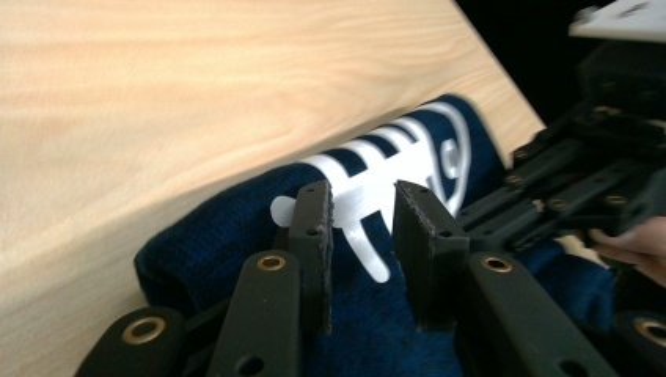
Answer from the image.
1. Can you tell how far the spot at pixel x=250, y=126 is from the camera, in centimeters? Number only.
15.8
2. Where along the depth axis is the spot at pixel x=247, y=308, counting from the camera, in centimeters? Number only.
5.7
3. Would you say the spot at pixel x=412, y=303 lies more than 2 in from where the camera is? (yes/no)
Yes.
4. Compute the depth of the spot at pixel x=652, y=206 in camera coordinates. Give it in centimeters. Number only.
15.6
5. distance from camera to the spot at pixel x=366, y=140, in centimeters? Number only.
16.4
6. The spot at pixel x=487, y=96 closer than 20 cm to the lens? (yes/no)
No.
